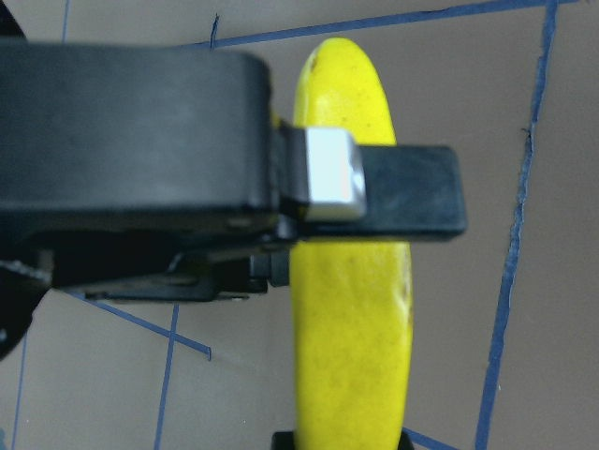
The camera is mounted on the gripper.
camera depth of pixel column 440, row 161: 3.7 inches
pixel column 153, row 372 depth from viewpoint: 24.0 inches
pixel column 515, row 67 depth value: 14.6 inches
